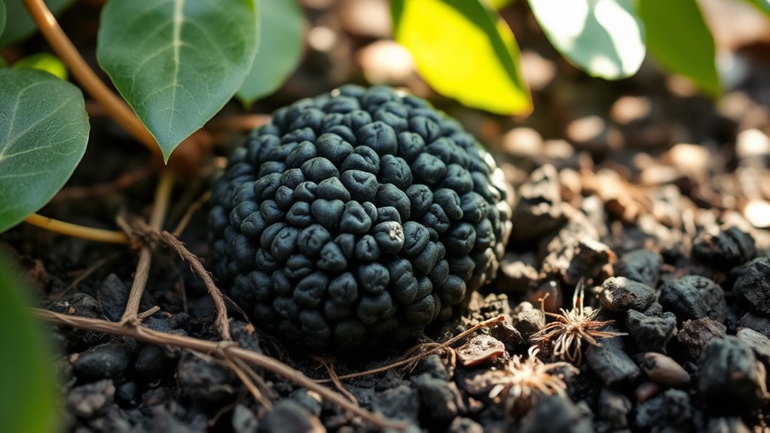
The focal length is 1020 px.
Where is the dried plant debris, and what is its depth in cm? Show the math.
Pixel: (573, 329)
Opposite edges: (539, 344), (612, 320)
Apparent size = sqrt((612 - 539)^2 + (344 - 320)^2) = 77 px
Actual size: about 1.3 cm
Distance from the camera = focal length * actual size / apparent size = 1020 * 1.3 / 77 = 17.2 cm
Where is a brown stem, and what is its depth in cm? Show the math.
Pixel: (147, 248)
Opposite edges: (129, 320), (169, 171)
Apparent size = sqrt((169 - 129)^2 + (320 - 171)^2) = 154 px
Actual size: about 2.8 cm
Distance from the camera = focal length * actual size / apparent size = 1020 * 2.8 / 154 = 18.5 cm
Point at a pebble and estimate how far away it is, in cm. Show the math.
Pixel: (730, 376)
Opposite edges: (720, 338), (738, 413)
Apparent size = sqrt((738 - 720)^2 + (413 - 338)^2) = 77 px
Actual size: about 1.1 cm
Distance from the camera = focal length * actual size / apparent size = 1020 * 1.1 / 77 = 14.6 cm
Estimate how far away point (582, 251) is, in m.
0.183
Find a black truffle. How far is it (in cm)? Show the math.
Pixel: (356, 220)
Opposite edges: (213, 245), (506, 192)
Apparent size = sqrt((506 - 213)^2 + (245 - 192)^2) = 298 px
Actual size: about 5.0 cm
Distance from the camera = focal length * actual size / apparent size = 1020 * 5.0 / 298 = 17.1 cm
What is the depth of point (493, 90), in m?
0.204
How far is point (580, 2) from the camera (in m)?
0.180
